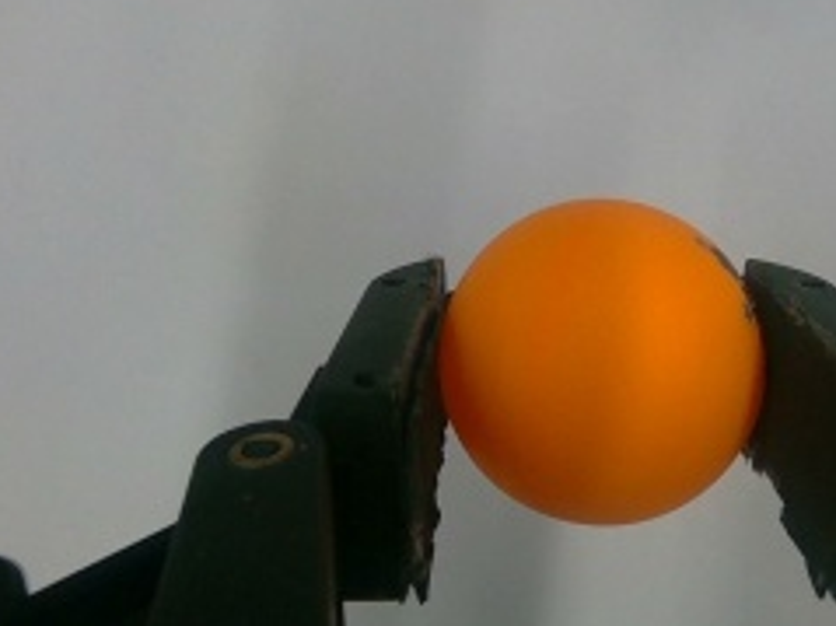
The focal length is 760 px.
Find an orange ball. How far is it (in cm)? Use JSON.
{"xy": [603, 361], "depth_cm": 7.5}
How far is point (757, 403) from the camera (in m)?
0.085
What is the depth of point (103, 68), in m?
0.262
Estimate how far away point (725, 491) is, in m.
0.204
